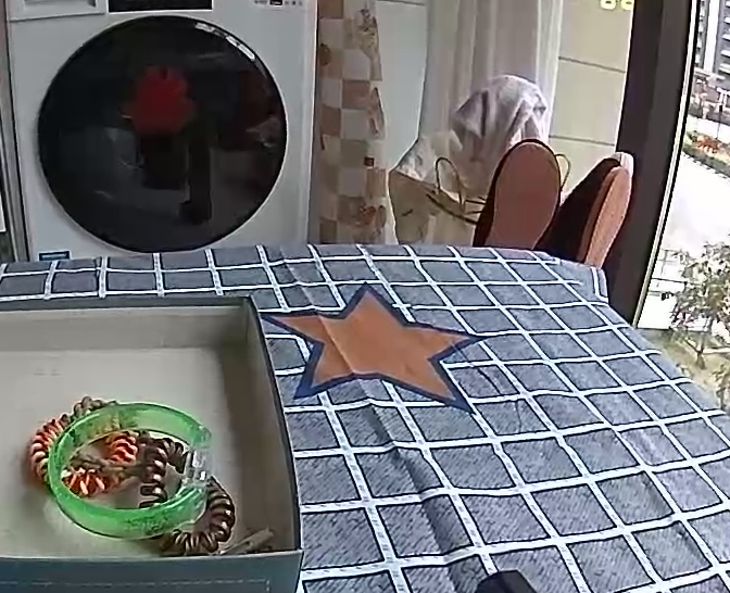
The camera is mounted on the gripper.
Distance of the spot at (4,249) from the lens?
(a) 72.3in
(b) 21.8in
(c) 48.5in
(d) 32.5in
c

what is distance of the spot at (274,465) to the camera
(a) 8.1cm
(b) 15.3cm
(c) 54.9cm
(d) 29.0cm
d

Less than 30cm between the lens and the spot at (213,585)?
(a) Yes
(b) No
a

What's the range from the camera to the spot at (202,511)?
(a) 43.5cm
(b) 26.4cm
b

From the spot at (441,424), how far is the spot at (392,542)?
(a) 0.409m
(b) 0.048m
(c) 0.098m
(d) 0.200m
c

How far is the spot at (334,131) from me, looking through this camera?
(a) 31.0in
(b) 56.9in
b

